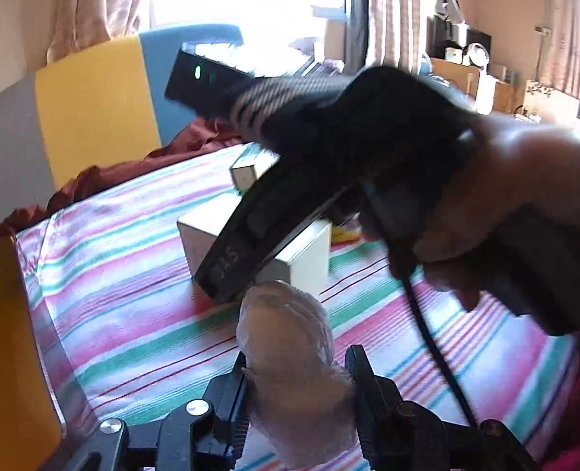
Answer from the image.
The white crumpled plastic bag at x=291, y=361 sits 86 mm from the camera.
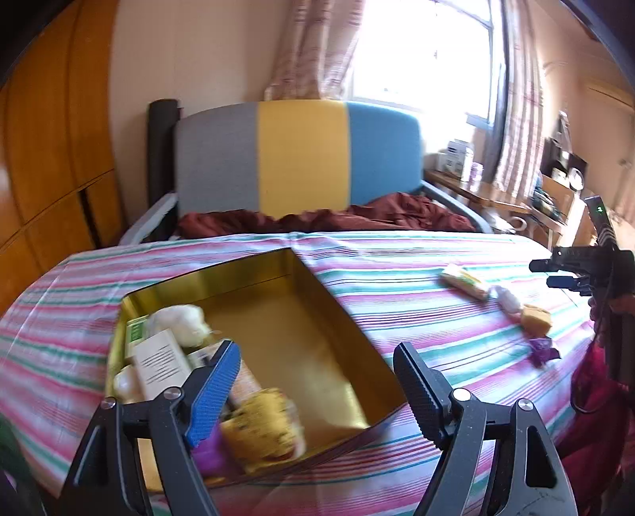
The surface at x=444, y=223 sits 732 mm from the camera.
